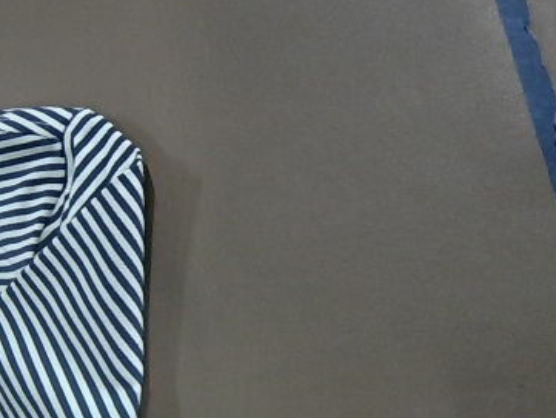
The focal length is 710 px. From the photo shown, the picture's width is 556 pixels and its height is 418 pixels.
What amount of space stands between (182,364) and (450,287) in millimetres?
111

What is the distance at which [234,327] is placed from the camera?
0.281 metres

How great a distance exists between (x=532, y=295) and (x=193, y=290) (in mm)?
131

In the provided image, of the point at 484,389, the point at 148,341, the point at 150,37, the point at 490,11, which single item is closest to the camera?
the point at 484,389

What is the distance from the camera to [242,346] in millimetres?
279

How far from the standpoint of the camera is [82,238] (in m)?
0.305

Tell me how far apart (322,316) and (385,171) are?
0.060 meters

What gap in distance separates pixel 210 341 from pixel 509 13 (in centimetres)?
17.1

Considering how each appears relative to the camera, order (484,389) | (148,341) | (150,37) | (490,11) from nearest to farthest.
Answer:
(484,389) → (490,11) → (148,341) → (150,37)

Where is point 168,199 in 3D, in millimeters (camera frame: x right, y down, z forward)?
(-47, -4, 305)

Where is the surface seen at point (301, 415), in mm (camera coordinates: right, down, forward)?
(9, 77, 265)

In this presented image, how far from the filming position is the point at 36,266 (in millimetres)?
313

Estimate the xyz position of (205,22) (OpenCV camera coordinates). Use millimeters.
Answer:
(-32, -82, 315)

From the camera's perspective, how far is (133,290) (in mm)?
294

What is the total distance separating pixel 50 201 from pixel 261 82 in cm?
11.0

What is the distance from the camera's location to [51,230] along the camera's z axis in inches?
12.56

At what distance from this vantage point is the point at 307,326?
271mm

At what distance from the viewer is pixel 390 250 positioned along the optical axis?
0.265 meters

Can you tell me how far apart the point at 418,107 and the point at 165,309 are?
0.130 m

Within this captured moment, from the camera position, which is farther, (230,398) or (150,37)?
(150,37)

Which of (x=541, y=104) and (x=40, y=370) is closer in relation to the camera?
(x=541, y=104)

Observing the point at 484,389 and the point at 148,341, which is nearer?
the point at 484,389

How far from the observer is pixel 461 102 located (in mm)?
267
